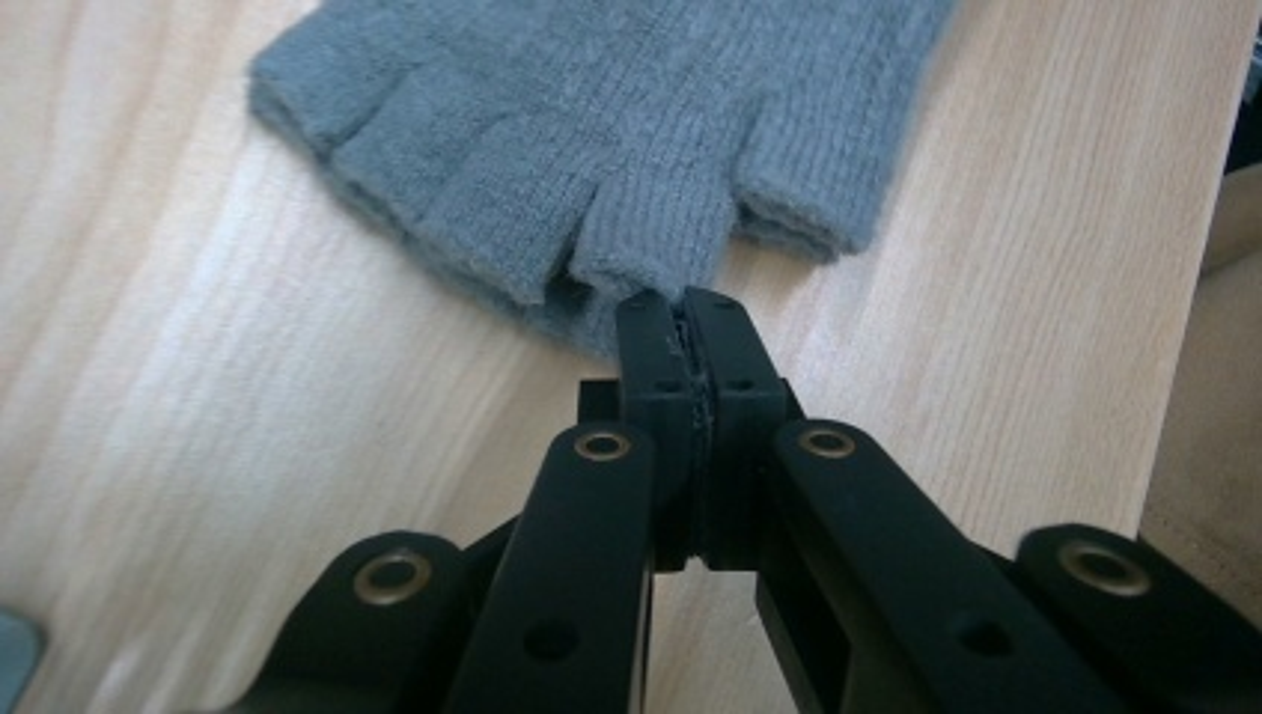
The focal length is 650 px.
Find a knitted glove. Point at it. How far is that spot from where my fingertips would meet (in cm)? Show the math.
Where the fingertips would meet: at (659, 329), depth ≈ 10.8 cm
Knitted glove: at (528, 126), depth ≈ 12.8 cm
Ahead = object depth - fingertip depth = 12.8 - 10.8 = 2.0 cm
Right of the fingertips ≈ -2.5 cm
Down from the fingertips ≈ -4.1 cm
Straight-line distance = √(ahead² + right² + down²) = √(2.0² + (-2.5)² + (-4.1)²) = 5.2 cm
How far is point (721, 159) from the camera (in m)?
0.130
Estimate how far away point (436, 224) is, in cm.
12.3
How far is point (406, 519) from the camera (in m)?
0.121
